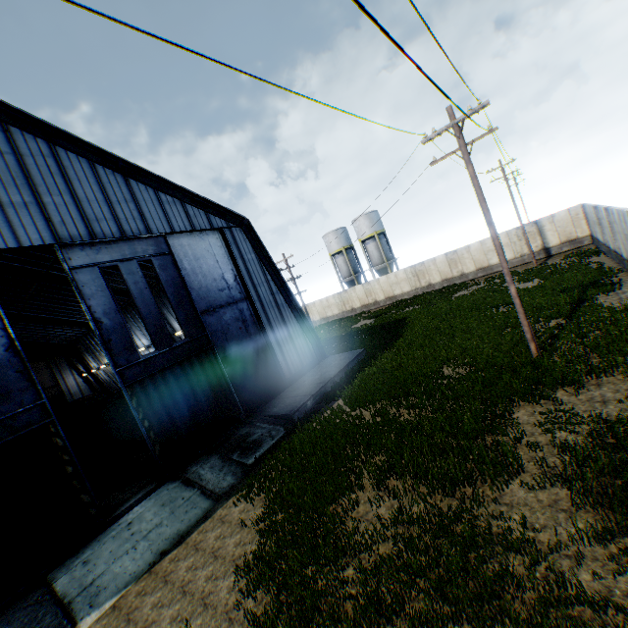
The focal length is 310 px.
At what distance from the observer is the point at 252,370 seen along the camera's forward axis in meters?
18.1

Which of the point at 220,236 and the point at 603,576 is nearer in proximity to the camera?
the point at 603,576

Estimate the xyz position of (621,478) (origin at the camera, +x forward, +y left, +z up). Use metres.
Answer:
(6.20, -6.08, -3.25)

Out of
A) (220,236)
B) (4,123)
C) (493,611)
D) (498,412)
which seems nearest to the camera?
(493,611)

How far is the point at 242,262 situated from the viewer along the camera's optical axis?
19.7m

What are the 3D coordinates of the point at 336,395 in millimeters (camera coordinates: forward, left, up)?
(16266, -1144, -4244)

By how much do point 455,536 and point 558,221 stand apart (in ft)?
107

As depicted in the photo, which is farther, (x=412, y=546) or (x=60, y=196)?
(x=60, y=196)

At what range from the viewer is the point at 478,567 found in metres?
5.68

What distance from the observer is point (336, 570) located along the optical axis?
668cm

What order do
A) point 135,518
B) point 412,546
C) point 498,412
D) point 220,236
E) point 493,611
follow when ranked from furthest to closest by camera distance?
point 220,236 → point 135,518 → point 498,412 → point 412,546 → point 493,611

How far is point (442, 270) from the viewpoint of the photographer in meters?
35.7

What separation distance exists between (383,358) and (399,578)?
44.7 feet

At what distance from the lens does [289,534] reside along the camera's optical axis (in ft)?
25.5

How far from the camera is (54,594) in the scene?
8.97 meters

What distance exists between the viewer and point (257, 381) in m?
18.2

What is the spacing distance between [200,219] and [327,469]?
14.9m

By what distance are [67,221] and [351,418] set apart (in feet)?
47.1

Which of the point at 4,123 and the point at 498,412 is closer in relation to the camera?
the point at 498,412

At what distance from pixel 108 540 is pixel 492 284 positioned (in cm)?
2990

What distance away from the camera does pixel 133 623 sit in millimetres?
7594

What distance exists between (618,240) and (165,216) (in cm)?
2423

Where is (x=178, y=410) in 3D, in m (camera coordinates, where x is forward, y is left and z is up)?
(14.32, 6.20, -4.41)
